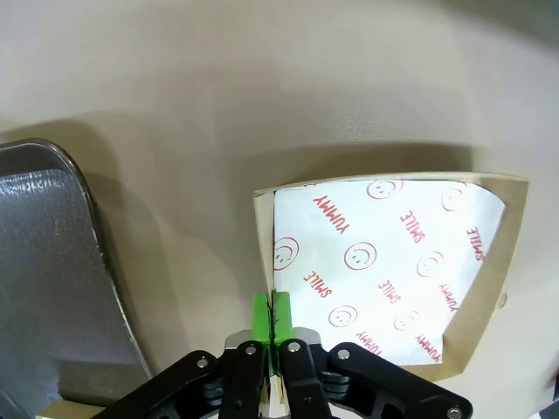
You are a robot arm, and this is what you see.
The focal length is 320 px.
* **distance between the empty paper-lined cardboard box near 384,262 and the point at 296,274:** 4.9 cm
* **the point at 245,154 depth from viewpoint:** 13.9 cm
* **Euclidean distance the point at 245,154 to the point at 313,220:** 4.5 cm
